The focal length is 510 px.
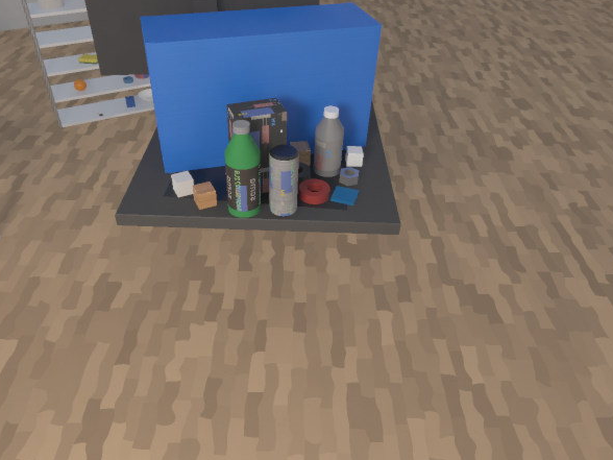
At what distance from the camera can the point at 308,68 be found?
1040mm

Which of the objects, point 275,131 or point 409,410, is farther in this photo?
point 409,410

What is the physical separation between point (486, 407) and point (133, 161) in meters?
1.830

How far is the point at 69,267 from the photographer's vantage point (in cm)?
183.4

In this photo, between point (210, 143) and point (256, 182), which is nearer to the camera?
point (256, 182)

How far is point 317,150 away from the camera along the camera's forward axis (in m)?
1.075

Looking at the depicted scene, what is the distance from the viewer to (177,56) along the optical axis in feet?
3.094

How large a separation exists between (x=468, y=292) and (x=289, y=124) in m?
1.050

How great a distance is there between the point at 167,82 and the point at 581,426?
4.609 ft

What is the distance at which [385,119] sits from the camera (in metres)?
2.842

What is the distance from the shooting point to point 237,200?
95.6 centimetres

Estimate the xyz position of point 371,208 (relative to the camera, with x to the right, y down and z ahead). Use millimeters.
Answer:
(129, -44, 1024)

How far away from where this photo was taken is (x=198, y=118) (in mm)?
1032

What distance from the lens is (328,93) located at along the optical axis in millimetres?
1090

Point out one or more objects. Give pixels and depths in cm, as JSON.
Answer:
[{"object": "can", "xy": [284, 179], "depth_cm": 92.8}, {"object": "bottle", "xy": [243, 172], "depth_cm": 91.5}, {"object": "block", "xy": [353, 155], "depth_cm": 112.0}]

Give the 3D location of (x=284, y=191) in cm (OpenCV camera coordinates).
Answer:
(-4.3, -7.2, 94.4)

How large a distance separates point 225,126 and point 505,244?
1.397m
